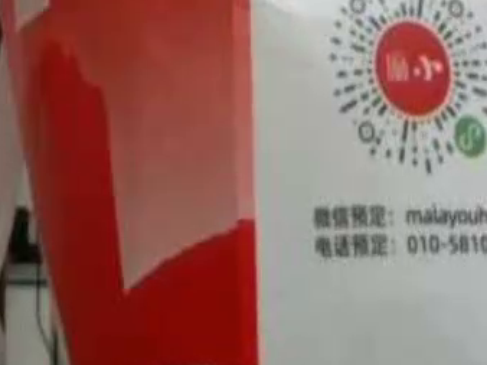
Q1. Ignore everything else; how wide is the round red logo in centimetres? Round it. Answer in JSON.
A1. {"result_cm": 2}

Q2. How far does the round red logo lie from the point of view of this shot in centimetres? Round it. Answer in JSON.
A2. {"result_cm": 20}

